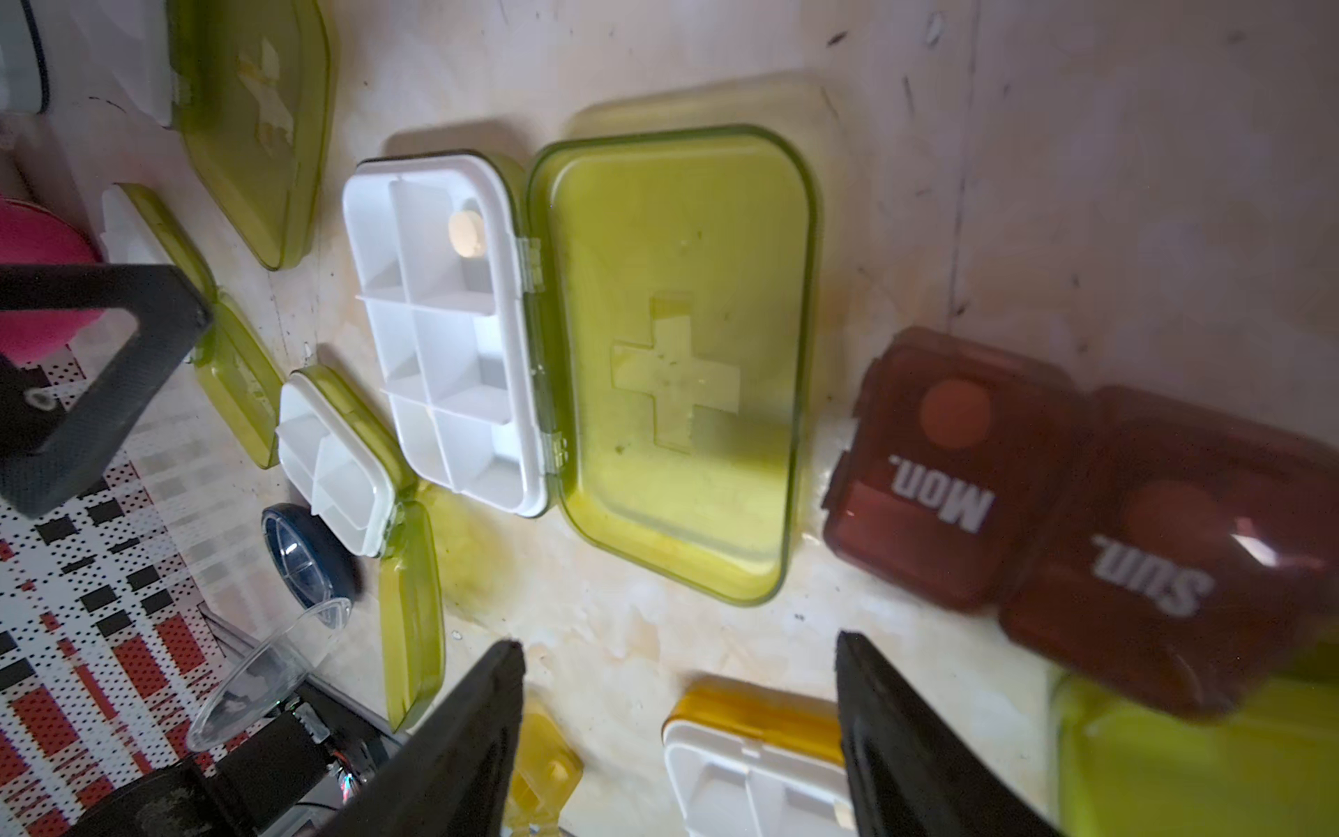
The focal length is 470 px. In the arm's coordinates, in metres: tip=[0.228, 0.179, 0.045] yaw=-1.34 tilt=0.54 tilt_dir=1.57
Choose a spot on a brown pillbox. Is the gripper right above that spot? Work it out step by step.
Brown pillbox: at (1087, 538)
Going straight down, the gripper lands at: (740, 579)
Gap right in the picture ≈ 0.057 m
Gap up in the picture ≈ 0.042 m
Picture right, in the arm's axes = (cos(yaw), sin(yaw)) = (cos(-1.34), sin(-1.34)) = (0.229, -0.973)
Picture up, in the arm's axes = (-sin(yaw), cos(yaw)) = (0.973, 0.229)
Move = gap right × picture right + gap up × picture up = 0.057 × (0.229, -0.973) + 0.042 × (0.973, 0.229) = (0.054, -0.046) m
New position = tip + move = (0.228, 0.179) + (0.054, -0.046) = (0.282, 0.133) m
Distance to move = √(0.054² + (-0.046)²) = 0.071 m
Lined up (within 0.02 m)? 0.071 ≥ 0.02, so no
